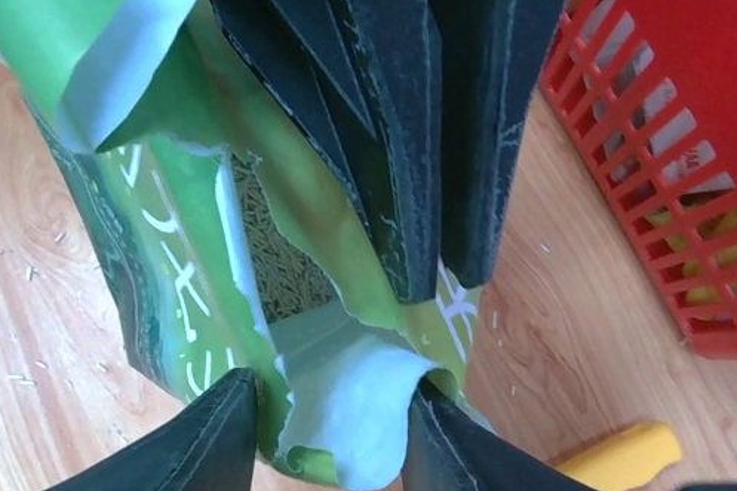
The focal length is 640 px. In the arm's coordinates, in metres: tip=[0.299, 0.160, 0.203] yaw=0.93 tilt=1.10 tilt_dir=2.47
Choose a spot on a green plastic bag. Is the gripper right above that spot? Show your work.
Green plastic bag: pixel (248, 285)
Going straight down, the gripper lands at: (306, 389)
Gap right in the picture ≈ -0.013 m
Gap up in the picture ≈ 0.019 m
Picture right, in the arm's axes = (cos(yaw), sin(yaw)) = (cos(0.93), sin(0.93)) = (0.598, 0.802)
Picture up, in the arm's axes = (-sin(yaw), cos(yaw)) = (-0.802, 0.598)
Move = gap right × picture right + gap up × picture up = -0.013 × (0.598, 0.802) + 0.019 × (-0.802, 0.598) = (-0.023, 0.001) m
New position = tip + move = (0.299, 0.160) + (-0.023, 0.001) = (0.276, 0.161) m
Distance to move = √((-0.023)² + 0.001²) = 0.023 m
Lined up (within 0.02 m)? 0.023 ≥ 0.02, so no
